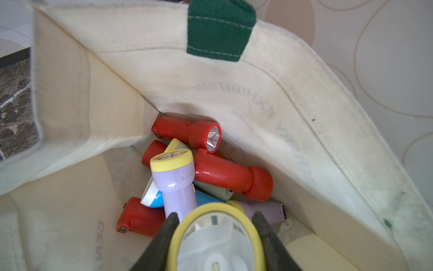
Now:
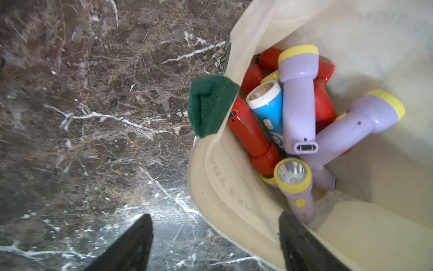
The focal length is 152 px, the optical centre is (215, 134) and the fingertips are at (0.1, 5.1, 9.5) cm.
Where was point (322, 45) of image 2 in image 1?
[195, 107]
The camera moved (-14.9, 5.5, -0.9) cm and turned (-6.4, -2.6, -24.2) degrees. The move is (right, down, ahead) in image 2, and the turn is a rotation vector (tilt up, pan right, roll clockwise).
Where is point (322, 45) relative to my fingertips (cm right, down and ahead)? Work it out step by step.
In image 1: (195, 107)
Lens distortion: small
Corrected for the turn = (195, 107) rotated by (6.4, 2.6, 24.2) degrees = (218, 85)
Parallax in x = 218 − 322 = -104 px
Pixels from centre = 218 − 215 = 3 px
Depth = (focal length × move right − pixels from centre × move ahead) / parallax = (152 × (-14.9) − 3 × (-0.9)) / (-104) = (-2264.8 − (-2.7)) / (-104) = -2262.1 / (-104) = 21.8 cm
Right of the camera ≈ 15.4 cm
Down from the camera ≈ -12.1 cm
Offset = (right, down, depth) − fingertips = (15.4, -12.1, 21.8) − (0.1, 5.1, 9.5) = (15.3, -17.2, 12.3) cm
Is that point where the fingertips would close? no
